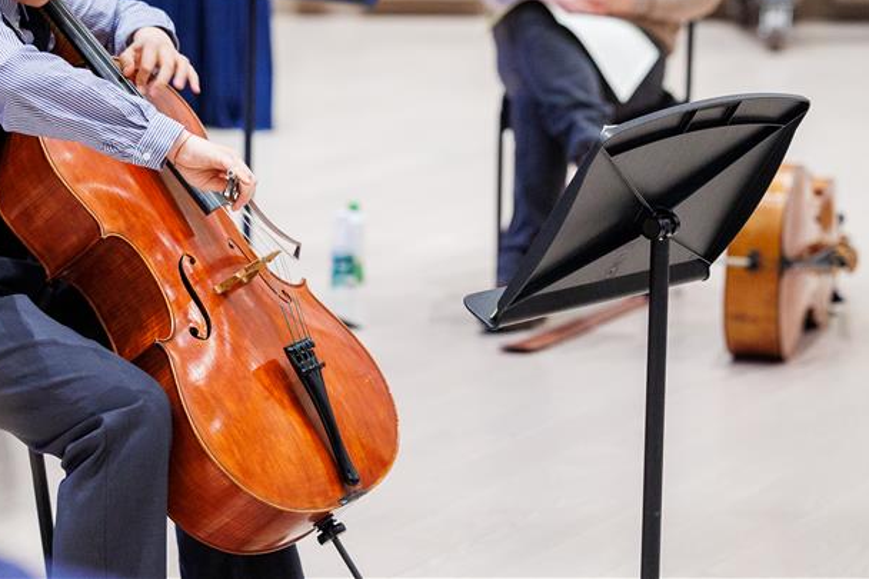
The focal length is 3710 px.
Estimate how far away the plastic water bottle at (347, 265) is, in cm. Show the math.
Edges: (353, 200), (348, 325)
True span: about 32.5 cm
Span in pixels = sqrt((353 - 348)^2 + (325 - 200)^2) = 125 px
Distance from the camera = focal length * true span / span in pixels = 3710 * 32.5 / 125 = 964.6 cm
